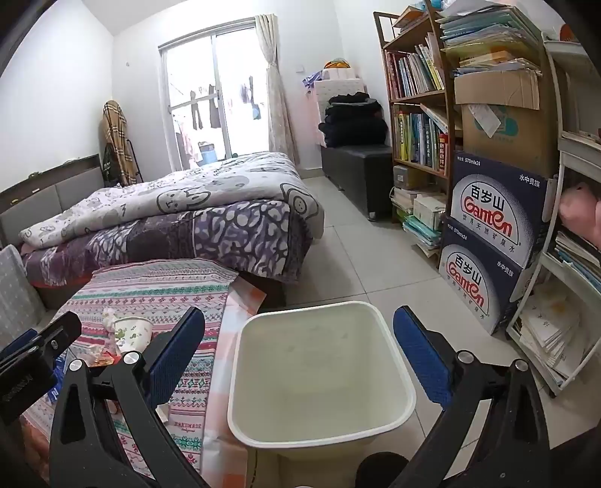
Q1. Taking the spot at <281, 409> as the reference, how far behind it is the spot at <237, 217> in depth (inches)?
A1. Approximately 8.5 in.

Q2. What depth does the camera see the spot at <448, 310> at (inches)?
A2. Approximately 24.4 in.

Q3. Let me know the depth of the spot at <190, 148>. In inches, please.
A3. Approximately 95.0 in.

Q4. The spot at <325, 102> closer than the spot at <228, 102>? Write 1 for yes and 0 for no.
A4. 1

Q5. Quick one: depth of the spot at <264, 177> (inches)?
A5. Approximately 29.0 in.

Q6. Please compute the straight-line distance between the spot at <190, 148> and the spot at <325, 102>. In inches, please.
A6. Approximately 67.0 in.

